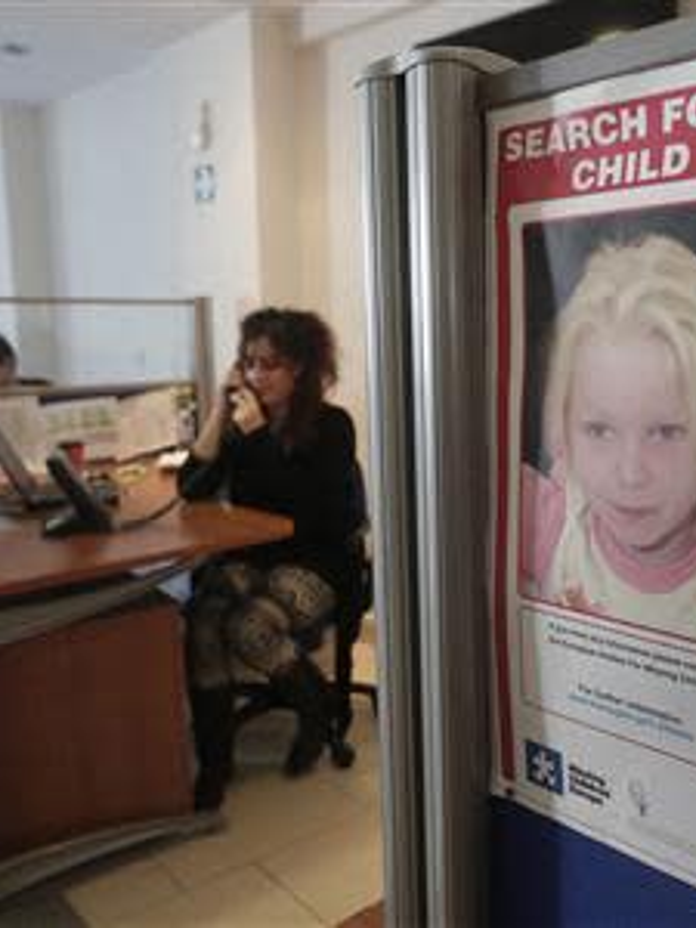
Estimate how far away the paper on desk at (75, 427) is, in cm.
283.0
